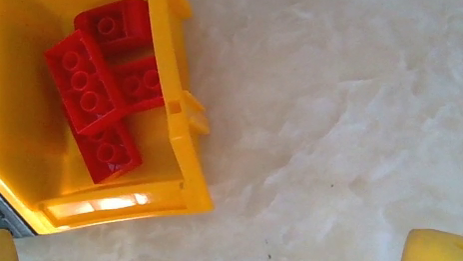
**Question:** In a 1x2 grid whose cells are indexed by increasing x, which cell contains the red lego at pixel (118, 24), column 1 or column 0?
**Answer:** column 0

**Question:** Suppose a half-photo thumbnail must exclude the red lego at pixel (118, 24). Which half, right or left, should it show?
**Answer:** right

